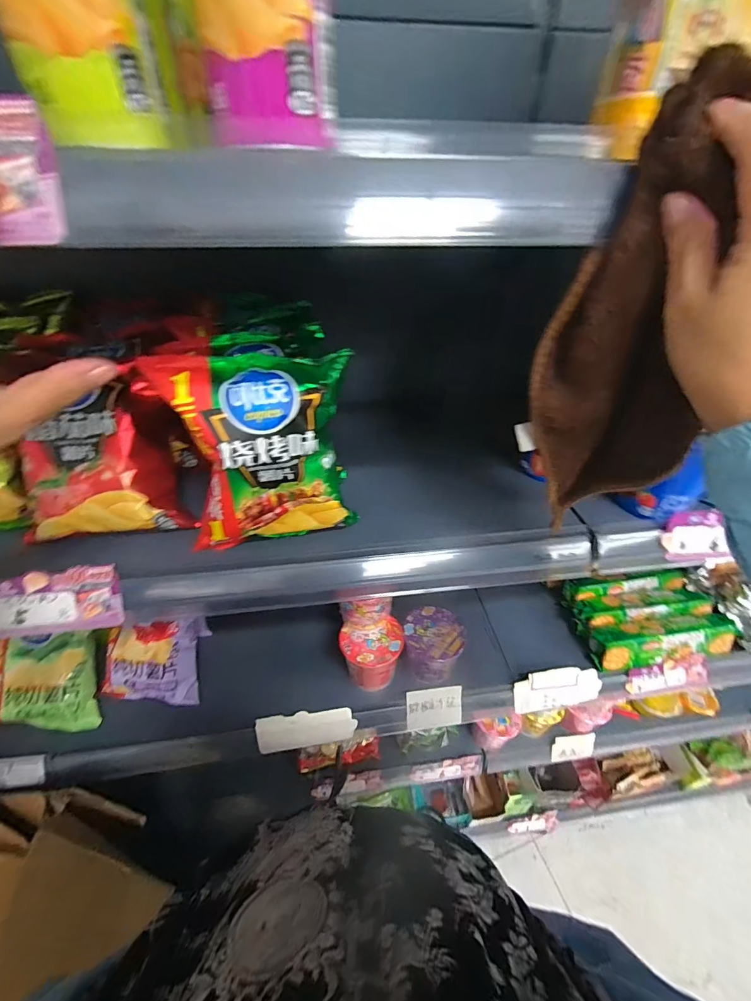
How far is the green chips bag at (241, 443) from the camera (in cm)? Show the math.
Edge pixels: (134, 364), (348, 364)
Real size ≈ 19.4 cm
Size in pixels = 348 - 134 = 214 px
Focal length ≈ 400 px
Depth = focal length · real size / size in pixels = 400 · 19.4 / 214 = 36.3 cm
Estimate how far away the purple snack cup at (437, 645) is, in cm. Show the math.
Edge pixels: (434, 606), (434, 684)
Real size ≈ 12.5 cm
Size in pixels = 684 - 606 = 78 px
Depth = focal length · real size / size in pixels = 400 · 12.5 / 78 = 64.1 cm
